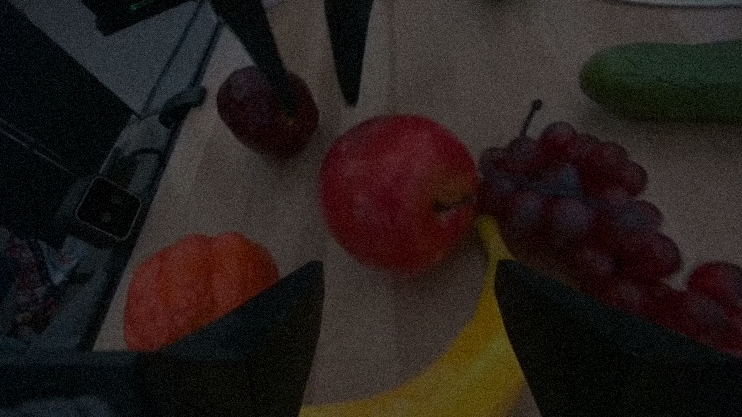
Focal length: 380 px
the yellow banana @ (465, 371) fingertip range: 0.064 m
